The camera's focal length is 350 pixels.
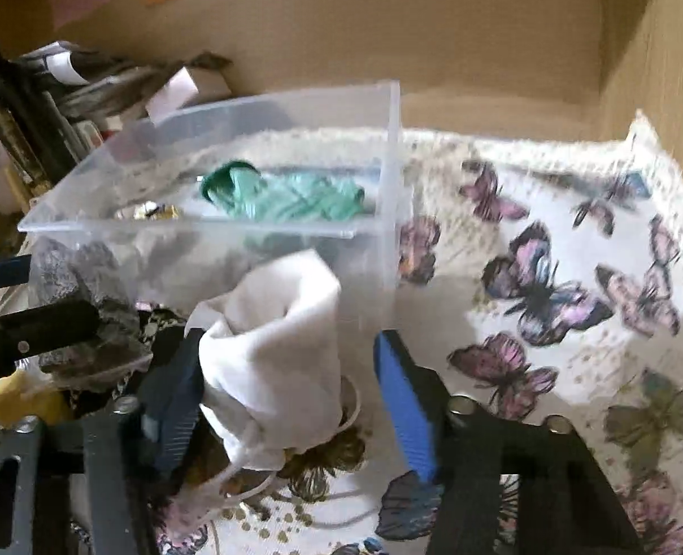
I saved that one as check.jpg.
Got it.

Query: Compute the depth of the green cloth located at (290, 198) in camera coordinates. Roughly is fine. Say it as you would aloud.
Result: twenty-one centimetres
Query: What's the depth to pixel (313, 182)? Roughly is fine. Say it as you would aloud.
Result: twenty-two centimetres
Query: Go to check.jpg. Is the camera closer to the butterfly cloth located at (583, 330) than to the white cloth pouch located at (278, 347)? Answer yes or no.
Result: no
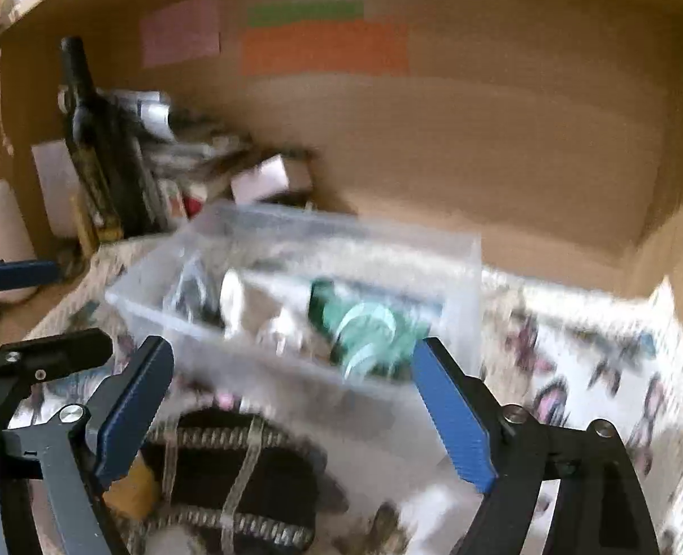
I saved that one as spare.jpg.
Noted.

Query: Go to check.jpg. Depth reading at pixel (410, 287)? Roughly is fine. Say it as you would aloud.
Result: nineteen centimetres
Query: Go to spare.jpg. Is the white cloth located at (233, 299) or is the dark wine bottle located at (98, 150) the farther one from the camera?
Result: the dark wine bottle
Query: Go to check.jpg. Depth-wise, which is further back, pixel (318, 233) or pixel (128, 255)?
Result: pixel (128, 255)
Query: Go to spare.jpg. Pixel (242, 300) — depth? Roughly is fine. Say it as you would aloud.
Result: twenty-one centimetres
